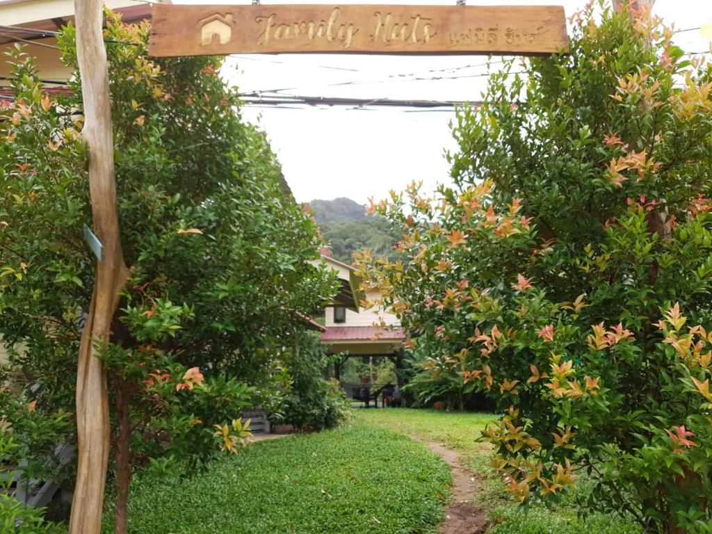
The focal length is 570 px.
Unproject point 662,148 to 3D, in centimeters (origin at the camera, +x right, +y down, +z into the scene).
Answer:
(188, -73, 352)

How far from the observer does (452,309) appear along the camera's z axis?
349 centimetres

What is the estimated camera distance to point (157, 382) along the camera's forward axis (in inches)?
147

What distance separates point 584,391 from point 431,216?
5.09 ft

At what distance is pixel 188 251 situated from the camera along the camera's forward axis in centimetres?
380

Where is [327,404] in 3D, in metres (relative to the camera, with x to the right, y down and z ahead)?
(-0.69, 3.37, 14.12)

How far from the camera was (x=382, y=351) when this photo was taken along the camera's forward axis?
81.5 feet

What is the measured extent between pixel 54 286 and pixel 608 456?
366 centimetres

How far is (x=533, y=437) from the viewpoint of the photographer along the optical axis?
3.41 m

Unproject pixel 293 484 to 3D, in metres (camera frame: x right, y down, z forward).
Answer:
(-0.86, 2.99, 7.89)

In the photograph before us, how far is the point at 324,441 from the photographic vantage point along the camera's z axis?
11922 millimetres

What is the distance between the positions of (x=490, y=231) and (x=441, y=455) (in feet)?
26.0

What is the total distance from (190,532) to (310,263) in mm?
3309

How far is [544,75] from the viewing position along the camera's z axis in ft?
13.4

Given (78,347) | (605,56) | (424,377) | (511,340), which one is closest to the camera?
(511,340)

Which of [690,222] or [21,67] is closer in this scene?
[690,222]

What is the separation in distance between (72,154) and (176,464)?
2419mm

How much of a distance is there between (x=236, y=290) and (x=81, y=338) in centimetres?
132

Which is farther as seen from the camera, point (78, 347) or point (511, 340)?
point (78, 347)

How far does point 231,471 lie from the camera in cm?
912

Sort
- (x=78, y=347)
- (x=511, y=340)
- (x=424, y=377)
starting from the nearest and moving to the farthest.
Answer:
(x=511, y=340) → (x=78, y=347) → (x=424, y=377)

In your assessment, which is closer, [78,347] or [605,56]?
[605,56]

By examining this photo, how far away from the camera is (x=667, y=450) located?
9.10ft
